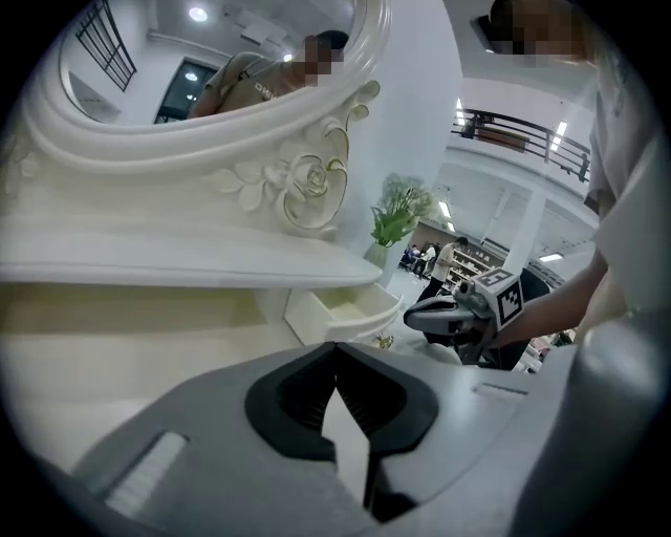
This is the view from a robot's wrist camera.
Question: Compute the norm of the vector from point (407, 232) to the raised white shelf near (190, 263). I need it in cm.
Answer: 35.1 cm

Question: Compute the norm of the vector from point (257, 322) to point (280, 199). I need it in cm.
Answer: 17.1 cm

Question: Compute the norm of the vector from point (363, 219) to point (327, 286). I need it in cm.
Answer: 25.4 cm

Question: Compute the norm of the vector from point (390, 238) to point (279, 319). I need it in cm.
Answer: 25.8 cm

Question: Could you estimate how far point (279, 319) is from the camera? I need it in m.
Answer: 0.181 m

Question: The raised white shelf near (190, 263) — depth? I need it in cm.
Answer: 8.8 cm

